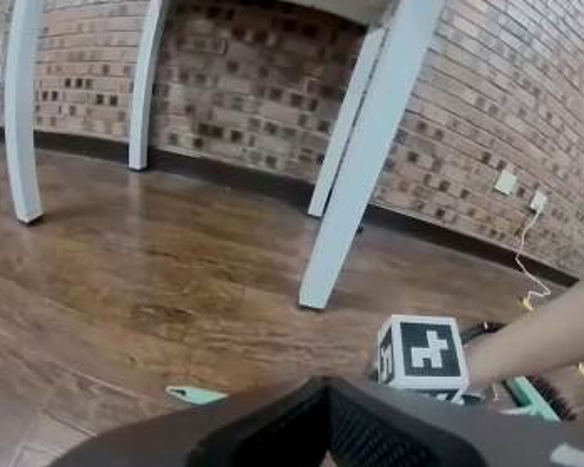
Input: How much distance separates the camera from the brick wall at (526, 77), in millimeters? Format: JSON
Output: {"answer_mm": 692}
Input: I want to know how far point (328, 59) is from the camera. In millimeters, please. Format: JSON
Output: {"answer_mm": 784}
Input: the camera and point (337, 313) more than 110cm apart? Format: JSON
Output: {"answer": false}
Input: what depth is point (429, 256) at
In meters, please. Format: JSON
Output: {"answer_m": 0.891}
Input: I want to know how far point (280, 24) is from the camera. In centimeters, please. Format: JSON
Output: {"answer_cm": 74.4}
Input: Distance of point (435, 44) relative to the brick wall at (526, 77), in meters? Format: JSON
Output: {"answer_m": 0.435}
